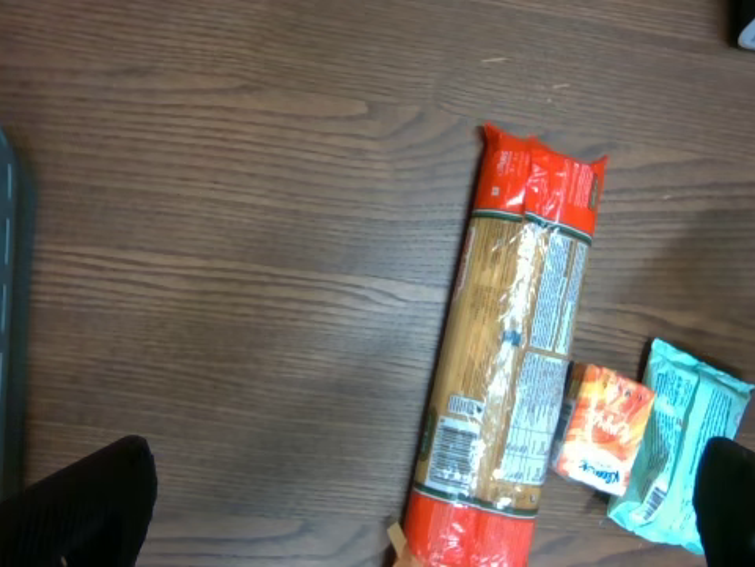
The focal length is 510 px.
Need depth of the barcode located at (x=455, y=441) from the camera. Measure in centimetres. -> 31.7 cm.
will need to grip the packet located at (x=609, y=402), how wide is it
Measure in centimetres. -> 5.6 cm.
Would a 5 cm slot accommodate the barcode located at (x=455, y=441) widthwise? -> Yes.
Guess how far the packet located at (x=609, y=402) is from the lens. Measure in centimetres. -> 33.5 cm.
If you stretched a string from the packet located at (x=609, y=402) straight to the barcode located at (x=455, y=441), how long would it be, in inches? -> 4.2 in.
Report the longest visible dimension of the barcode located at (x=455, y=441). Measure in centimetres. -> 4.2 cm.
